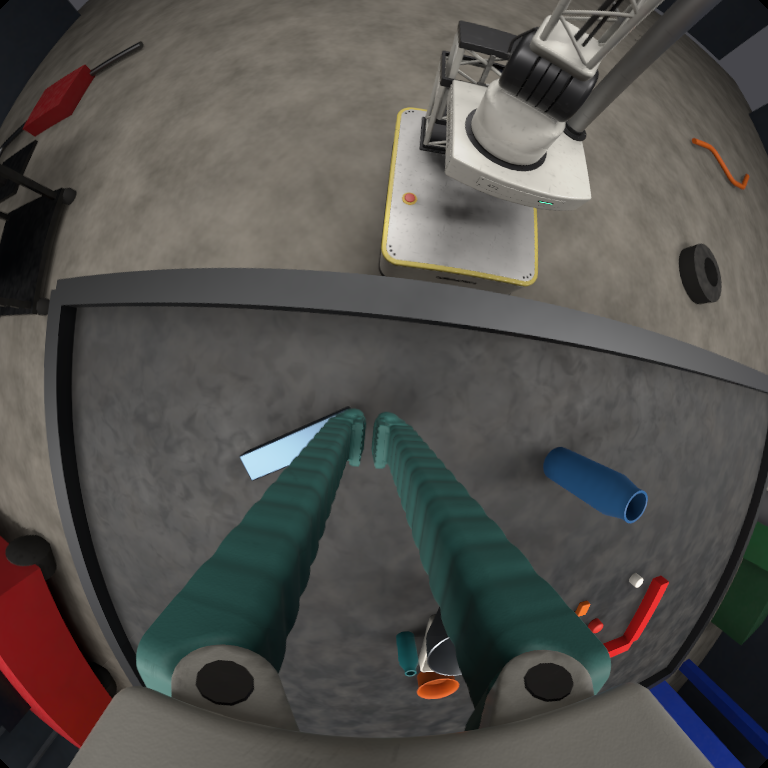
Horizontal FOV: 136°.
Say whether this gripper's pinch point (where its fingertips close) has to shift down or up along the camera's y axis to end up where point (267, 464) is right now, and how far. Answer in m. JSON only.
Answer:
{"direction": "down", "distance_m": 0.041}

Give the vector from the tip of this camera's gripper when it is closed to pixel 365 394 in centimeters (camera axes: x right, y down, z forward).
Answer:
(-0.6, -3.8, 6.2)

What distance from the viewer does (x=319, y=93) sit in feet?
3.60

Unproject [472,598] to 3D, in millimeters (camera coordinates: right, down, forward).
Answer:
(24, 58, 71)

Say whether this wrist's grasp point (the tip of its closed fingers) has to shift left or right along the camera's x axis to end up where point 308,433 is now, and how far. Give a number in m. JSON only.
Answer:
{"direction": "left", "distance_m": 0.067}

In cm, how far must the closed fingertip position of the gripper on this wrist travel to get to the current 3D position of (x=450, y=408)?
11.5

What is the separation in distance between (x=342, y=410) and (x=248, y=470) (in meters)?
0.13

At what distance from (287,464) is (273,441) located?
30 millimetres

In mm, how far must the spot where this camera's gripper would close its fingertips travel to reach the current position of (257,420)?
145

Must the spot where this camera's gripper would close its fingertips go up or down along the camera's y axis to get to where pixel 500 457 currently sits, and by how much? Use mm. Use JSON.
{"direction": "down", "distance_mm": 41}

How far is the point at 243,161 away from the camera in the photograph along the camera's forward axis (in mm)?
1112

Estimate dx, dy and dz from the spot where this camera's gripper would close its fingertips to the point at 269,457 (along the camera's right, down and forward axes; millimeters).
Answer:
(-113, 32, 39)

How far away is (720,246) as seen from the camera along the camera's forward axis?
4.150 feet

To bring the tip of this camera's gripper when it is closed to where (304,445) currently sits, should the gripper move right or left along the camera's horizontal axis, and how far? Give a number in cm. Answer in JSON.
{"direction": "left", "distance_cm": 7.2}

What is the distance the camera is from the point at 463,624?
0.07 meters

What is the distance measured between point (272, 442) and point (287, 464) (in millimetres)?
29

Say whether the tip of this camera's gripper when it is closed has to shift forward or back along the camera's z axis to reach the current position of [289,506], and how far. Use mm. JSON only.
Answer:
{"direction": "back", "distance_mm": 191}

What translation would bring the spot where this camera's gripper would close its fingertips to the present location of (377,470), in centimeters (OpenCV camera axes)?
(0.7, 5.1, 6.9)

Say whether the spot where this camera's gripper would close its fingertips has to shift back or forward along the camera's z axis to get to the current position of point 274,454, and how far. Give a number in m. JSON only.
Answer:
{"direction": "forward", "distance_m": 0.039}

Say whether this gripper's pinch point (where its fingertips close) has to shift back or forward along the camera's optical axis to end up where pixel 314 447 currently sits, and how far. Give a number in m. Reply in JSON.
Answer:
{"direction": "back", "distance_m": 0.110}
